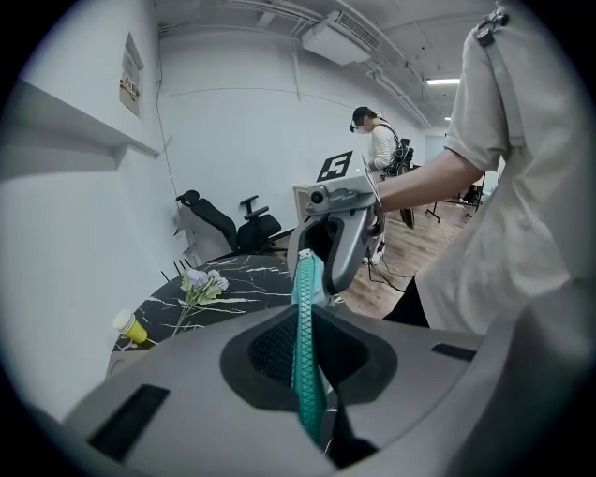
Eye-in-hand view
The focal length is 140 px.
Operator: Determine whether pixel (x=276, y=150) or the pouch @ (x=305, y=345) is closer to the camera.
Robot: pouch @ (x=305, y=345)
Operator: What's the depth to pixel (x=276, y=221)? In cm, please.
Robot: 161
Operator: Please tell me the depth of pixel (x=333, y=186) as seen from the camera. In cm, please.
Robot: 18
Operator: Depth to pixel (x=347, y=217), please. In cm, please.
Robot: 16
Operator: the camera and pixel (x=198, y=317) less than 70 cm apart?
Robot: yep
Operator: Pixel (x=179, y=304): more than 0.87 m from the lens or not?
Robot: nope
